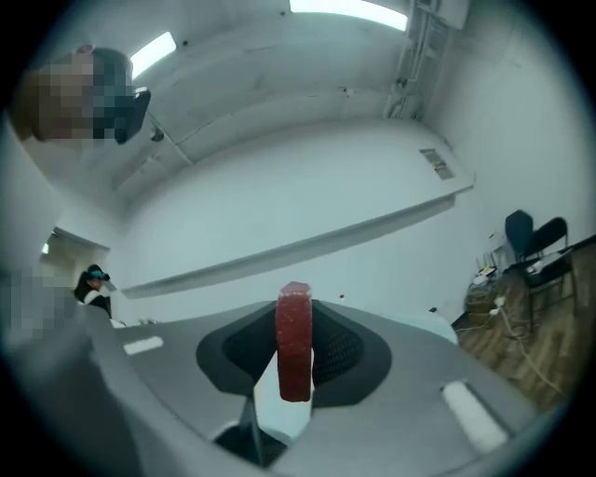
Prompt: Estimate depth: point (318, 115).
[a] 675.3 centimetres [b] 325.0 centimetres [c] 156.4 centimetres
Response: c

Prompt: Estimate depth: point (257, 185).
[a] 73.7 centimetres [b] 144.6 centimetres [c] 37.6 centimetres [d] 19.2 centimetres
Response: b

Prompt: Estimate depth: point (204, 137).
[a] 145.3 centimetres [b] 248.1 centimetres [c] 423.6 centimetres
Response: a

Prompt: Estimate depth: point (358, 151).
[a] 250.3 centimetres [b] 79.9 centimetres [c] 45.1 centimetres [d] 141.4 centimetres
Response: d

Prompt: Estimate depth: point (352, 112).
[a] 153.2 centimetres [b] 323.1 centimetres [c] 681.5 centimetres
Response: a

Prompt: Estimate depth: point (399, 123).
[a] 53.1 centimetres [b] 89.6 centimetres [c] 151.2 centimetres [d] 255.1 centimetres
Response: c

